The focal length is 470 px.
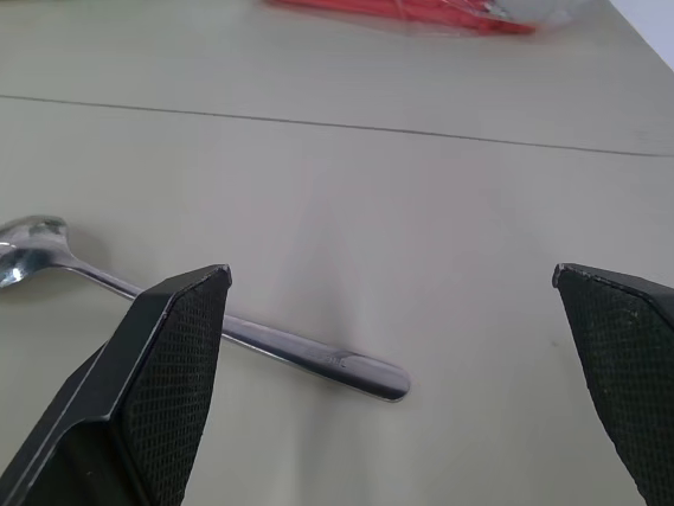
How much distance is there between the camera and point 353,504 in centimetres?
13.3

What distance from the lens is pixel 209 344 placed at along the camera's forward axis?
3.42 inches

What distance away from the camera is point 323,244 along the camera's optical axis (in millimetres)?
204

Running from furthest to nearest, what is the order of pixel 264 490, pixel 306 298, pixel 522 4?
pixel 522 4
pixel 306 298
pixel 264 490

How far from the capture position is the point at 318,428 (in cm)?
14.7

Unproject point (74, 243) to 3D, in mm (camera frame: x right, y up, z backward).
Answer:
(-110, 4, -190)

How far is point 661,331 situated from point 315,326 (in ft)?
0.385

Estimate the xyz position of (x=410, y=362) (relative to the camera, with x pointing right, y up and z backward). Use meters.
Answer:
(0.026, -0.039, -0.166)

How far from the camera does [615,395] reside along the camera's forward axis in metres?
0.081

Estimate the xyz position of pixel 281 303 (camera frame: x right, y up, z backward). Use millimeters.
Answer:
(-21, -20, -178)

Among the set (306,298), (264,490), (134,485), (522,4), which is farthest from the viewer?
(522,4)

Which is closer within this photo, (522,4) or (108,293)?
(108,293)

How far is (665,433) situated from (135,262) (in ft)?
0.574

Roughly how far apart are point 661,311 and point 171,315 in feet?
0.246

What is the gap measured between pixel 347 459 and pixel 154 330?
0.313 ft

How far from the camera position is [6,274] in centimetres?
16.5

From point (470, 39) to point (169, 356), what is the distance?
0.417 m

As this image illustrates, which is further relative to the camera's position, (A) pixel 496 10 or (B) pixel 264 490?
(A) pixel 496 10

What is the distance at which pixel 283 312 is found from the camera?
17.5 centimetres

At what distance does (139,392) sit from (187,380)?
0.050ft

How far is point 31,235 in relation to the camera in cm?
18.2

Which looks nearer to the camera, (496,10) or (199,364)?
(199,364)

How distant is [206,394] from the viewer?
8.5 centimetres
